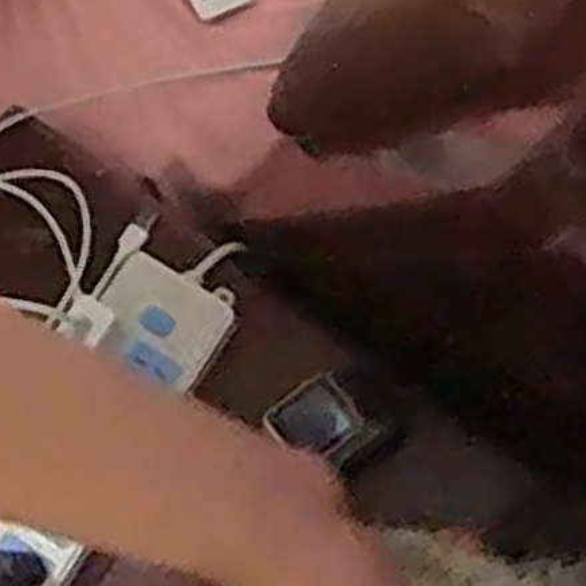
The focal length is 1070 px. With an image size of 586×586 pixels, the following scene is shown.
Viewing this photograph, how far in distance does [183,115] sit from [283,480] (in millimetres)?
428

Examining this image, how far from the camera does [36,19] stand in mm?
795

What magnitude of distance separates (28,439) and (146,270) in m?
0.275

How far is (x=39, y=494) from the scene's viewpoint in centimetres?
35.1

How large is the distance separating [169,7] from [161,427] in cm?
48.3

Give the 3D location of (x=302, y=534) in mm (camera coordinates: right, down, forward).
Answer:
(3, 85, 376)

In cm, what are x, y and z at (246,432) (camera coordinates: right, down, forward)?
(-1.7, 5.1, 39.4)

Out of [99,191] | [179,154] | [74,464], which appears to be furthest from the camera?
[179,154]

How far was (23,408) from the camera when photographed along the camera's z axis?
355 mm

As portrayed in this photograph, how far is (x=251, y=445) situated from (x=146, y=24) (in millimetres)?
470

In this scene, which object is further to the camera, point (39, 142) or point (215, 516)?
point (39, 142)

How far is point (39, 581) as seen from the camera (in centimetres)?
57.6

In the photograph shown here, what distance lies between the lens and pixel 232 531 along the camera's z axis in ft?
1.205

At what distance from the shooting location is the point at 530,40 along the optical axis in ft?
1.656

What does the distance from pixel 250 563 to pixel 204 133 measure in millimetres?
442

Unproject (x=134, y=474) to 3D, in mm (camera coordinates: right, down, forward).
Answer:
(-53, 61, 362)

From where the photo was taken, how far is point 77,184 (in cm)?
65.1

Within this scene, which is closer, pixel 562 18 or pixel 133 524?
pixel 133 524

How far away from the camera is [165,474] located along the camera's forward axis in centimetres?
36.6

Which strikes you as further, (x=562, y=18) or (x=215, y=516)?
(x=562, y=18)

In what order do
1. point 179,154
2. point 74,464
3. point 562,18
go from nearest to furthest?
point 74,464, point 562,18, point 179,154

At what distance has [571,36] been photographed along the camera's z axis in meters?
0.483

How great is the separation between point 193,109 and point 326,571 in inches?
17.79
